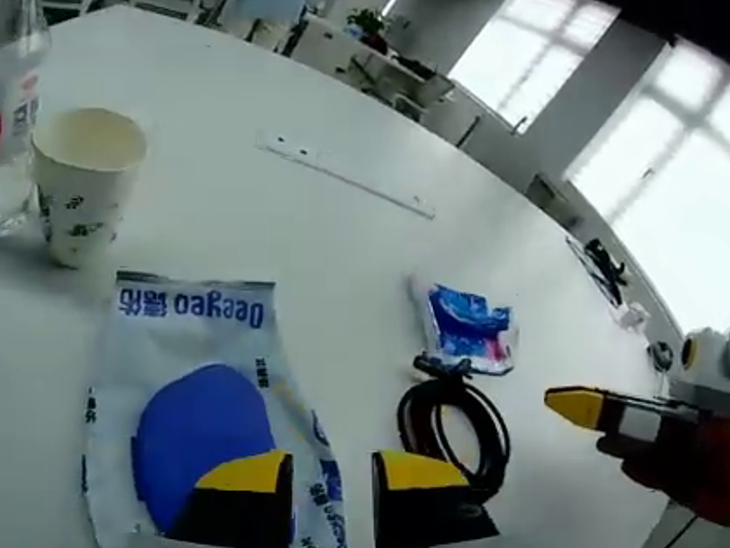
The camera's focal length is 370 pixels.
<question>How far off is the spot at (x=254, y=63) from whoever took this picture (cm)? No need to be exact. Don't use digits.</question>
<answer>Sixty-five centimetres</answer>
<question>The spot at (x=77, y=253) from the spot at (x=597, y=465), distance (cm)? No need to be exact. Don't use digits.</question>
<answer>Fifty-eight centimetres</answer>
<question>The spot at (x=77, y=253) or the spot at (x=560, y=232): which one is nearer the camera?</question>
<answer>The spot at (x=77, y=253)</answer>
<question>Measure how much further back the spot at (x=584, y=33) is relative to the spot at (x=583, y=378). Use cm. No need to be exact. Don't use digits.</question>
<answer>One hundred ninety-nine centimetres</answer>
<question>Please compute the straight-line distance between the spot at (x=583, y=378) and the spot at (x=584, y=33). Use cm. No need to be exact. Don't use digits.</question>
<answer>Three hundred sixty-six centimetres</answer>
